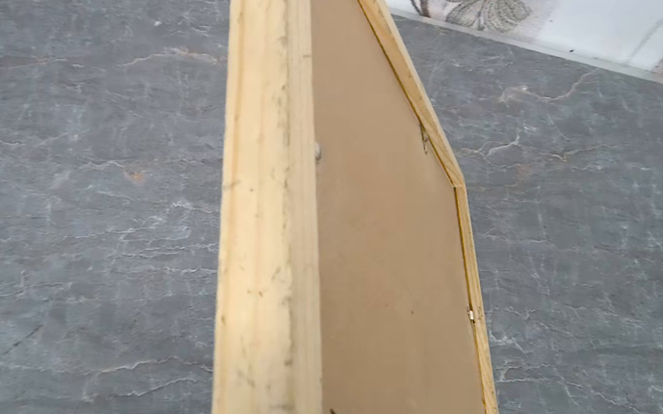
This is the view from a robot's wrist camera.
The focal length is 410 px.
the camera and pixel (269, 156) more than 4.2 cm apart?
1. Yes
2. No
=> 1. Yes
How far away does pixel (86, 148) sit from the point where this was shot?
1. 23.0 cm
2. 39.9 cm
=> 2. 39.9 cm
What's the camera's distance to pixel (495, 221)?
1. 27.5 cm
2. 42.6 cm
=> 2. 42.6 cm
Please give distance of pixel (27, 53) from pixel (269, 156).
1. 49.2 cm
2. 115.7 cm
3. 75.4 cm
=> 1. 49.2 cm
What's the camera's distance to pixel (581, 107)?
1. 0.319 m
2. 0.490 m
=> 2. 0.490 m
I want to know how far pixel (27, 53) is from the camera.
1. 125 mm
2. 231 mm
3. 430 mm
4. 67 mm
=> 3. 430 mm
